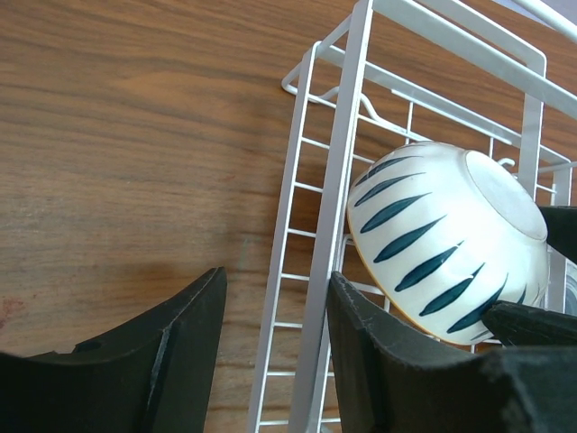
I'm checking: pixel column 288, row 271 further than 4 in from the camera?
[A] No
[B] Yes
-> B
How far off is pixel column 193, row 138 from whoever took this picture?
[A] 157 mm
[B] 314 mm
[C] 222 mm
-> C
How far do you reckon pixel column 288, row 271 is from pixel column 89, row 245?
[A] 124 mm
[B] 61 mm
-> A
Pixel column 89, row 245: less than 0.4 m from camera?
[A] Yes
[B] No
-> A
